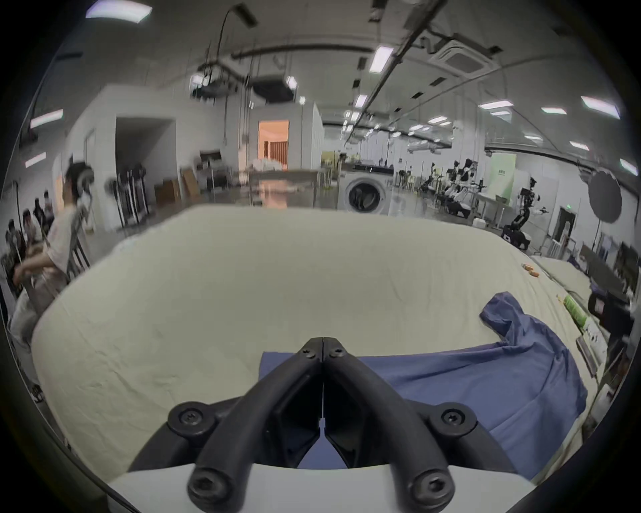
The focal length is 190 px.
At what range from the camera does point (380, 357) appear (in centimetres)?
24.5

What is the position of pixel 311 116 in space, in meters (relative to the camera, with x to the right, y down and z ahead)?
(-0.327, -4.884, 5.410)

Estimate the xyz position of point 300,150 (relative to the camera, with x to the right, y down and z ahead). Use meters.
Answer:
(-0.722, -3.747, 5.998)

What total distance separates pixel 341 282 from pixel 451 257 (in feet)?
1.439

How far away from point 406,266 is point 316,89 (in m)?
9.184

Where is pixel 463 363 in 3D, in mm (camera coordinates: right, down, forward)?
(233, 175, 220)

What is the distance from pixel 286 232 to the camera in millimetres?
661

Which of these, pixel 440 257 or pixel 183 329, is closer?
pixel 183 329

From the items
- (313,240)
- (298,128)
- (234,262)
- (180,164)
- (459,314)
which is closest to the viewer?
(459,314)

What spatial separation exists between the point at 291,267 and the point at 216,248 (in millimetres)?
257

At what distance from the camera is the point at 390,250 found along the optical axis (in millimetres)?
579

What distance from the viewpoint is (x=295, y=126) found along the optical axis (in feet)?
18.335

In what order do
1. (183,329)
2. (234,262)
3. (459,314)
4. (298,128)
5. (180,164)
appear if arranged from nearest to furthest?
1. (183,329)
2. (459,314)
3. (234,262)
4. (180,164)
5. (298,128)

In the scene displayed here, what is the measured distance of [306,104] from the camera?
204.48 inches

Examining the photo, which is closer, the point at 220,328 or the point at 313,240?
the point at 220,328

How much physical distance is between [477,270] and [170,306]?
2.804ft

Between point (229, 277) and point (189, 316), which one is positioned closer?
point (189, 316)

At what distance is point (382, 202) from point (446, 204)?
134.89 inches

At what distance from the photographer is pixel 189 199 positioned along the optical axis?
4.111 m

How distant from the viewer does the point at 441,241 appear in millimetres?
690

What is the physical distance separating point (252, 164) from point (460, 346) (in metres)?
2.177

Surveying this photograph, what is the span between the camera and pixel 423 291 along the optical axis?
1.312 feet

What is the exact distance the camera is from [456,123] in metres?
4.618
